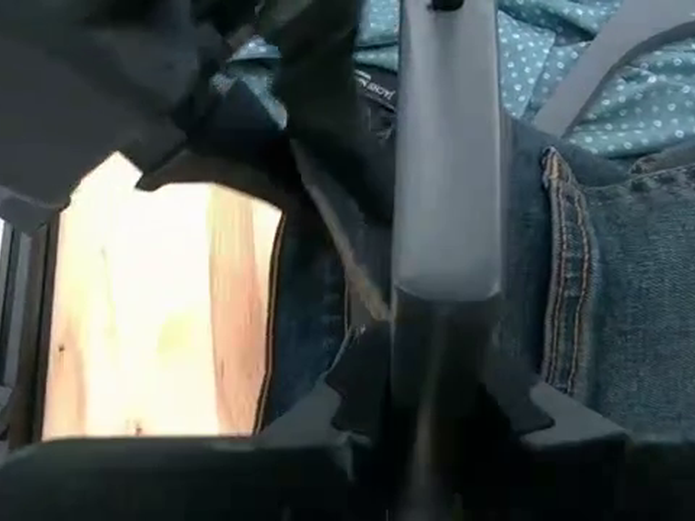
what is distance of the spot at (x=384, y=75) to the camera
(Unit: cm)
approximately 27.4 centimeters
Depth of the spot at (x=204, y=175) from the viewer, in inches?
approximately 6.1 inches
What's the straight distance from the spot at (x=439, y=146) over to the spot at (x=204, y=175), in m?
approximately 0.112 meters
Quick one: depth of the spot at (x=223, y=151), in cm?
approximately 15.1 centimeters
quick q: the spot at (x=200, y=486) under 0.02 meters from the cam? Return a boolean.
false
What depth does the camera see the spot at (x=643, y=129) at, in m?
approximately 0.231 meters
